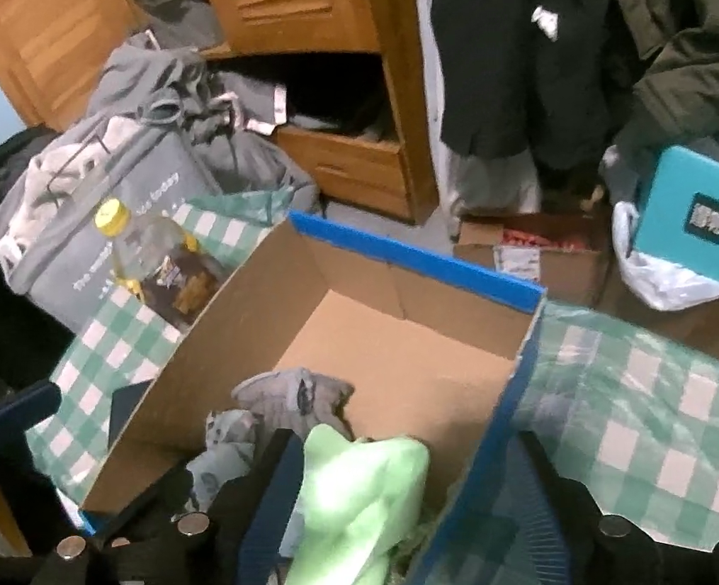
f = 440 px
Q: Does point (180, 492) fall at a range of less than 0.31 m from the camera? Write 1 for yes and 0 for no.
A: 1
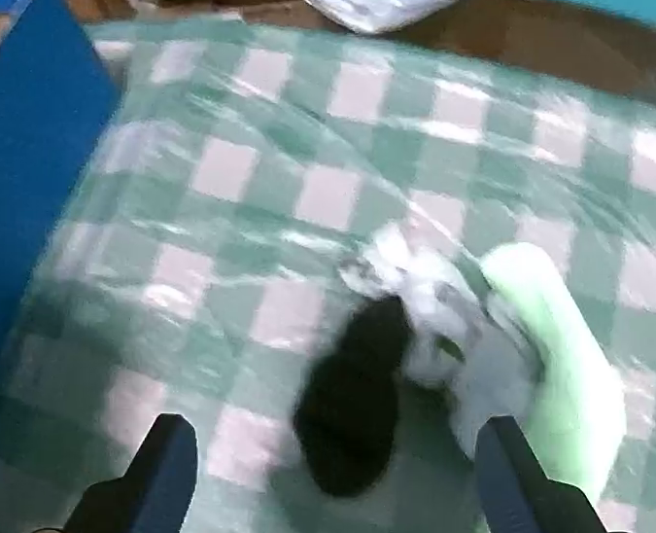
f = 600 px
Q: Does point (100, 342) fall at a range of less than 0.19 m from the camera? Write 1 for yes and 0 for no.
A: 0
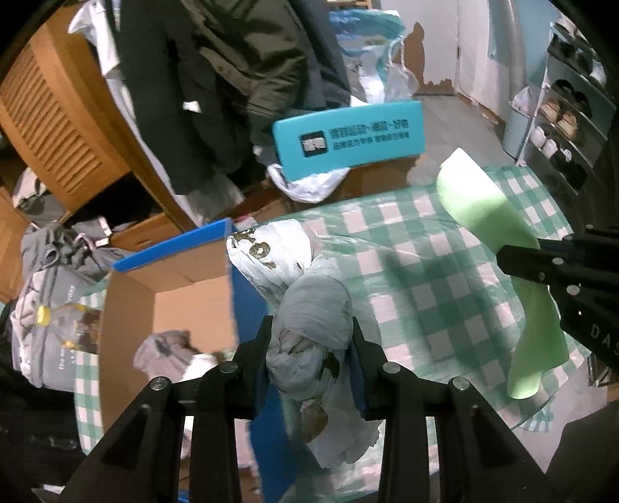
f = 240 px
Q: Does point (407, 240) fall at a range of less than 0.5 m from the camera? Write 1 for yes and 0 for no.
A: 1
